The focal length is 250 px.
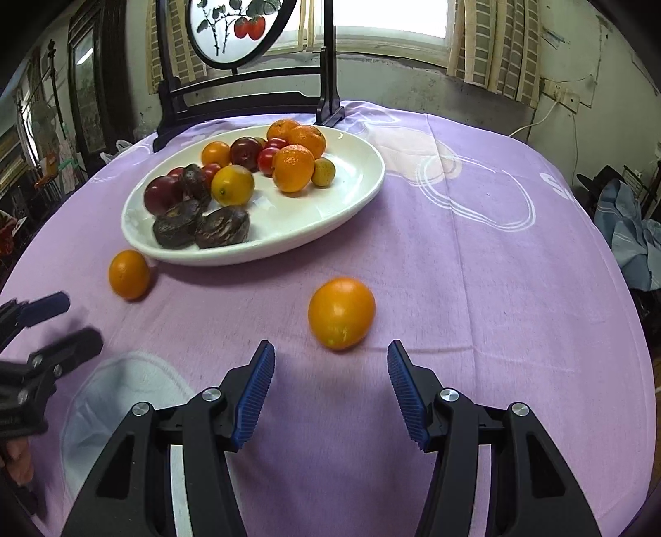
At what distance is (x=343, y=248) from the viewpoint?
0.183 metres

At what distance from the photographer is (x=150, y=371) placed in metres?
0.120

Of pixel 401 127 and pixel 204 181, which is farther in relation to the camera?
pixel 401 127

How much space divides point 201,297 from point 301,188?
123 mm

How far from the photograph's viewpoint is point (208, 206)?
204 millimetres

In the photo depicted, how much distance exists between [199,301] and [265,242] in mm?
65

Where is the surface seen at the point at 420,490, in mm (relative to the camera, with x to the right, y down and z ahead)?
(42, 100, 85)

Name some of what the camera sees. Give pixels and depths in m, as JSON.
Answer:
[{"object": "white oval plate", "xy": [355, 186], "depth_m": 0.218}, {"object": "round painted screen", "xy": [244, 103], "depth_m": 0.353}]

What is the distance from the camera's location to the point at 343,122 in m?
0.369

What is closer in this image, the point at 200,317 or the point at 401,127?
the point at 200,317

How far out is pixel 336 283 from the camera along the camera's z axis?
0.427 ft

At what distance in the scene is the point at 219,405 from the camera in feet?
0.231

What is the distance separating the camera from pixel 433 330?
0.141 metres

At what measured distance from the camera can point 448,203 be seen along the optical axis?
21.7cm

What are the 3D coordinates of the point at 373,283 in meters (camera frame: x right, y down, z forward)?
(0.027, 0.002, 0.164)

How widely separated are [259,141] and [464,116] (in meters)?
0.900

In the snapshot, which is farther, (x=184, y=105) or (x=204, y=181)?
(x=184, y=105)

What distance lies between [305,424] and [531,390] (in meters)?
0.134
